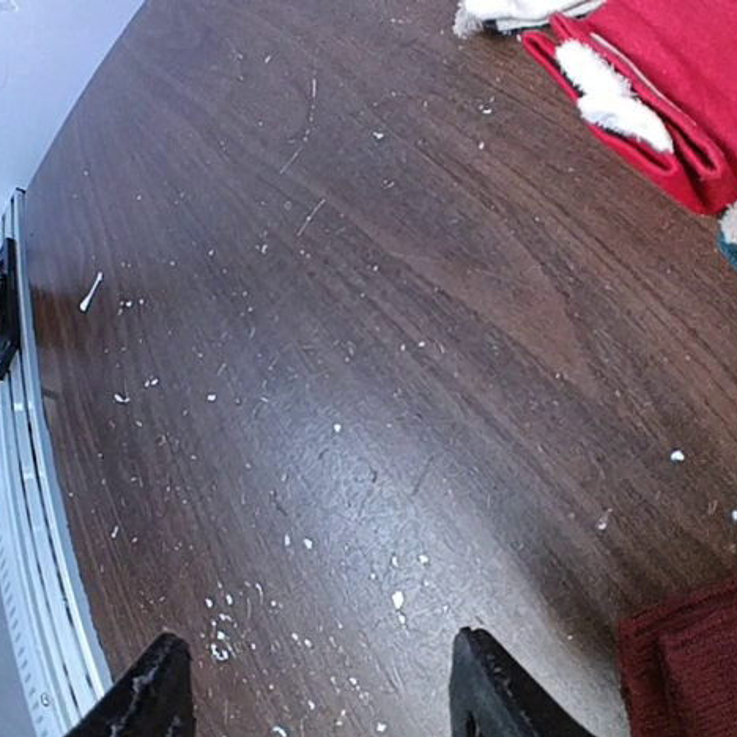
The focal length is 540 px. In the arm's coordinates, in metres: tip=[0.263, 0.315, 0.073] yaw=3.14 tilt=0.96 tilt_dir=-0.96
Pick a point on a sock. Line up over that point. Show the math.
Sock: at (717, 66)
Where the gripper would land: (462, 619)
Error right in the image ≈ 0.111 m
Error up in the image ≈ 0.136 m
Image right, in the arm's axes = (cos(yaw), sin(yaw)) = (cos(3.14), sin(3.14)) = (-1.000, 0.002)
Image up, in the arm's axes = (-sin(yaw), cos(yaw)) = (-0.002, -1.000)
Move = error right * image right + error up * image up = 0.111 * (-1.000, 0.002) + 0.136 * (-0.002, -1.000) = (-0.111, -0.136) m
Target = tip + move = (0.263, 0.315) + (-0.111, -0.136) = (0.152, 0.179) m
Length of the move = sqrt((-0.111)^2 + (-0.136)^2) = 0.176 m
Already lined up (within 0.02 m)? 0.176 >= 0.02, so no
